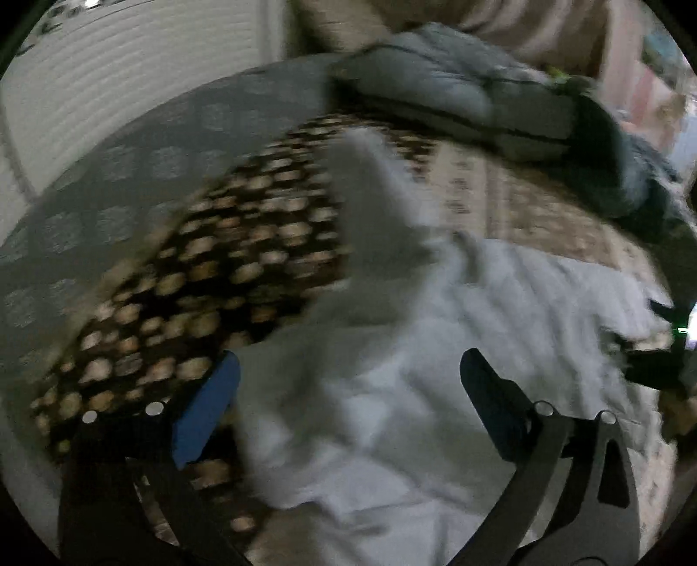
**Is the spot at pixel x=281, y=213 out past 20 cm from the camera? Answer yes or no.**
Yes

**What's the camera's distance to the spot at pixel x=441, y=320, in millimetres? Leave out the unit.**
346

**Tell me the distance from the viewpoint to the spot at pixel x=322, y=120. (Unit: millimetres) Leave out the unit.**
806

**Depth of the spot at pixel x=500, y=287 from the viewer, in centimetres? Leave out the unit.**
37.8

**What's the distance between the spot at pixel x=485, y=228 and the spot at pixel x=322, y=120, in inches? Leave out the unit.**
25.5

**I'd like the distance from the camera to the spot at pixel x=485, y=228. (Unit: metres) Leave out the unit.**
0.514

